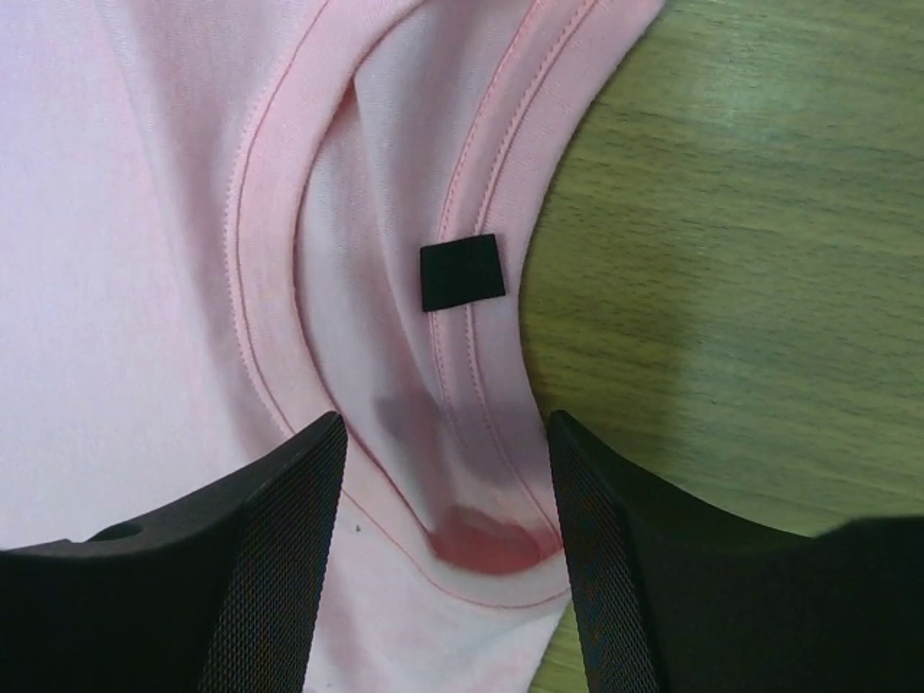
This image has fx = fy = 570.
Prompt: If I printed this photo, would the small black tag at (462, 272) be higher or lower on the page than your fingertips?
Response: higher

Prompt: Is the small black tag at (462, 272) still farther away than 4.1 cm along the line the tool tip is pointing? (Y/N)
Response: N

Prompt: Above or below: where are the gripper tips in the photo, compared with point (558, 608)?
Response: above

